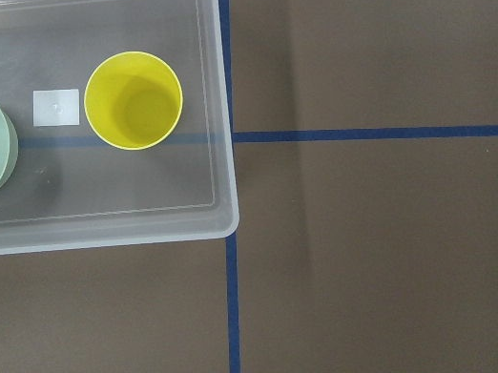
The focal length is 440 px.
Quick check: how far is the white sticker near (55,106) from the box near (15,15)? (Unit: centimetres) 9.9 centimeters
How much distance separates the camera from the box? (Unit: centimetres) 43.5 centimeters
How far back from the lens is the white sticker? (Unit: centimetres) 42.9 centimeters
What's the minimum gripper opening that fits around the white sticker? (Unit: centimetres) 4.4 centimeters
